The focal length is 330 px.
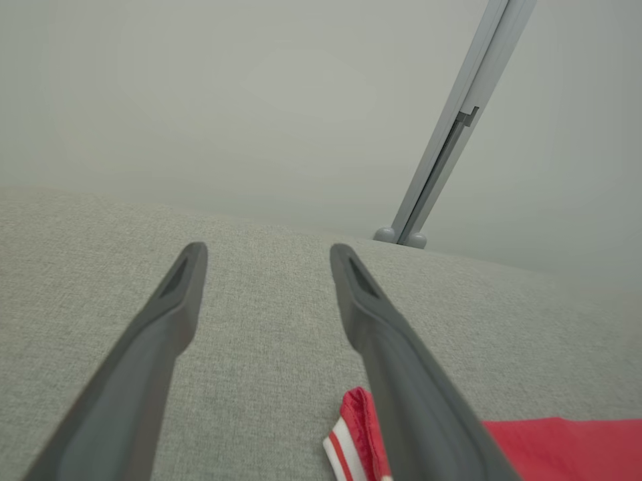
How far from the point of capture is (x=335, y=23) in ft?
1.663

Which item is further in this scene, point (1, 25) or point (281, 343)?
point (1, 25)

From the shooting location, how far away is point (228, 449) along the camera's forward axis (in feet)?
0.531

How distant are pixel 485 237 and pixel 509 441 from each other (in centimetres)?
61.5

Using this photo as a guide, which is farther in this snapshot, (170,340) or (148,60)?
(148,60)

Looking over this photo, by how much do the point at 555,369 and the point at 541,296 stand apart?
0.398 feet

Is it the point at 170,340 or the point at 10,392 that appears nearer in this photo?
the point at 170,340

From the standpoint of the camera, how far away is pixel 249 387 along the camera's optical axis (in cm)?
19.2

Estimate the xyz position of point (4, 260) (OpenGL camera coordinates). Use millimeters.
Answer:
(-245, -17, -221)

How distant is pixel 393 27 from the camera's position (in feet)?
1.694

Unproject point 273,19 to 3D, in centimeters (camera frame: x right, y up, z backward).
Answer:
(-7.4, 34.8, -49.5)

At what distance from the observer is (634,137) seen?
0.635 meters

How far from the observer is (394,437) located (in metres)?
0.066

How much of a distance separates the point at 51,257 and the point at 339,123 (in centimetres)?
48.8

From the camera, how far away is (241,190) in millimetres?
649

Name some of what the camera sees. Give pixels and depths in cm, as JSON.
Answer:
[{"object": "garment", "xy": [353, 435], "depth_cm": 17.5}]

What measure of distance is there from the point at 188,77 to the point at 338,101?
26.2 centimetres

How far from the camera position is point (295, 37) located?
51.2 centimetres
